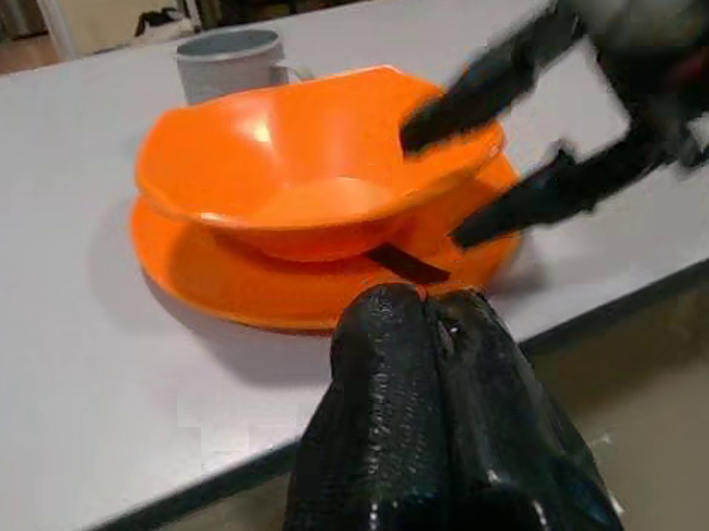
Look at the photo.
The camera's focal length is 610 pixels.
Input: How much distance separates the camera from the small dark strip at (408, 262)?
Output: about 30.6 cm
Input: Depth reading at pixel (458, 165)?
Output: about 34.2 cm
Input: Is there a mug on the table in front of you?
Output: Yes, a grey one
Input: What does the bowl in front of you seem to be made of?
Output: Glossy plastic
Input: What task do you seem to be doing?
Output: Stacking or unstacking dishes
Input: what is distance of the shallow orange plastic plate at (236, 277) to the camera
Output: about 31.3 cm
